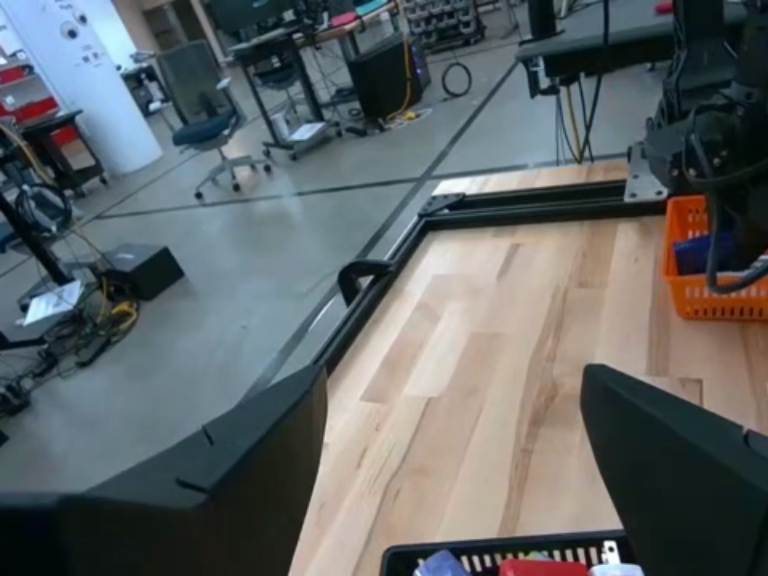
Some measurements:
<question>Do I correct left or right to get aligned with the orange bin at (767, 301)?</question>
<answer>Going by the photo, right.</answer>
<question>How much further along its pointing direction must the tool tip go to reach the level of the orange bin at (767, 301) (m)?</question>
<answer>The orange bin at (767, 301): 0.312 m.</answer>
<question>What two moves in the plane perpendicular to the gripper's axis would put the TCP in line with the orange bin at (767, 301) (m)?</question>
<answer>It's 0.291 m to the right and 0.100 m down.</answer>
